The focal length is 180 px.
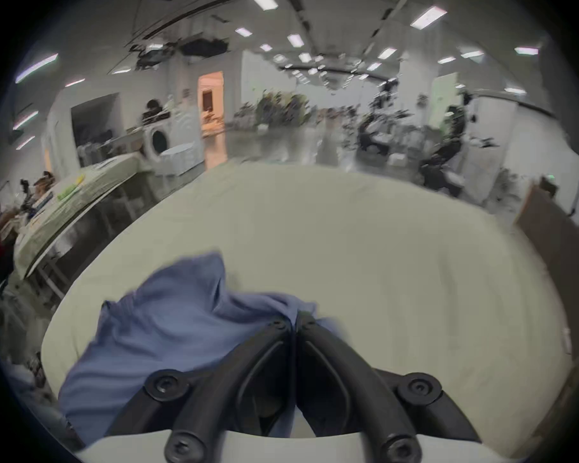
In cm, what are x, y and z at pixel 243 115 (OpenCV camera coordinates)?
(-164.8, -408.1, 544.3)

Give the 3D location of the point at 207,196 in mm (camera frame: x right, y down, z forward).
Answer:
(-286, -122, 584)

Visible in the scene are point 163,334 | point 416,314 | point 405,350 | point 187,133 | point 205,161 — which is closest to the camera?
point 163,334

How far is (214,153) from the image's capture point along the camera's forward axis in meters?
3.10

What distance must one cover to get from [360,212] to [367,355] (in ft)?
1.32

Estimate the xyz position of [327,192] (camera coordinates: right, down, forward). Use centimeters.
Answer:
(13.2, -13.7, 61.2)

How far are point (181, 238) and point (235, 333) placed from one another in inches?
12.47

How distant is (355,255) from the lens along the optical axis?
376 millimetres

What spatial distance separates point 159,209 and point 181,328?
49.7 centimetres

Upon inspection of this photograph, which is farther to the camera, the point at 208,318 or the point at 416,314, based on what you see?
the point at 416,314

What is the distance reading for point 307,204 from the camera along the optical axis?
54.3 cm

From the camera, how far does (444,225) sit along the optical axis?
0.49 metres

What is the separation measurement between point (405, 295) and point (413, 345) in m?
0.10

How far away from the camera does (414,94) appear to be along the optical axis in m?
3.45

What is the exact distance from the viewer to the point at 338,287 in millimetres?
310

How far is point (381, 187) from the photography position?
68.3 cm

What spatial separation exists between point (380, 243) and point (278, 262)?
0.25m

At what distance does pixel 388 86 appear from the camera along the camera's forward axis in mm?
2449

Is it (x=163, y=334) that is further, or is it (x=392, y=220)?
(x=392, y=220)

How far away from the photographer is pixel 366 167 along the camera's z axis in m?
2.50

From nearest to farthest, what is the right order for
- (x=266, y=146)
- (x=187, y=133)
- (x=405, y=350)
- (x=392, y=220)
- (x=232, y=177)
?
(x=405, y=350)
(x=392, y=220)
(x=232, y=177)
(x=187, y=133)
(x=266, y=146)

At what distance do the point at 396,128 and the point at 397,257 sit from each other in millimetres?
4014

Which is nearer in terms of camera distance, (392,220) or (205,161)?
(392,220)
